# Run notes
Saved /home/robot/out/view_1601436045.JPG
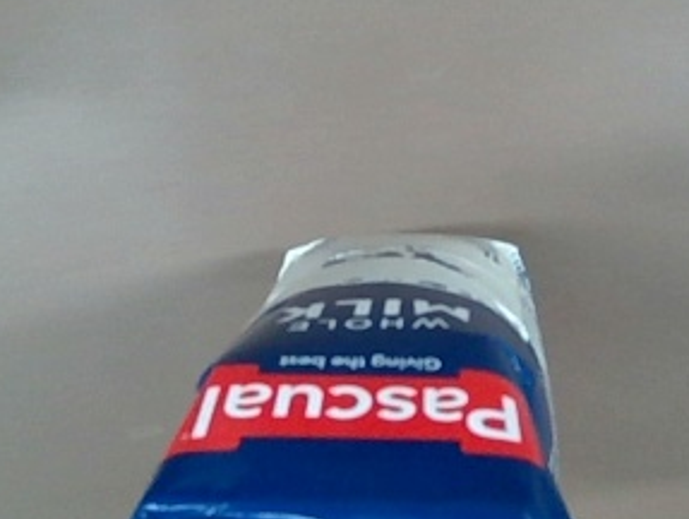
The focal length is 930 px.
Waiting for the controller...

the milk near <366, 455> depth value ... 13 cm
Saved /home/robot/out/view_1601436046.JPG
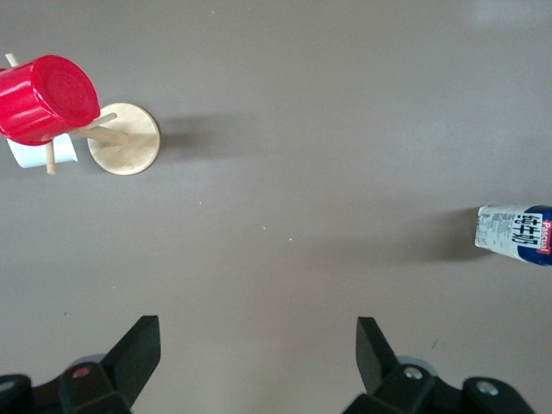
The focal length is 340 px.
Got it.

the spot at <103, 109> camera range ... 58 cm
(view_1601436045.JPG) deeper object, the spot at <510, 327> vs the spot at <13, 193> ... The spot at <13, 193>
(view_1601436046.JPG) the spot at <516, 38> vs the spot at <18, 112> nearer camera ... The spot at <18, 112>
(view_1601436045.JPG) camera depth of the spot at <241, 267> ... 36 cm
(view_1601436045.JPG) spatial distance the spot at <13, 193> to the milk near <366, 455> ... 27 cm
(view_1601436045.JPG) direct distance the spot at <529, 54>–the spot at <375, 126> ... 6 cm
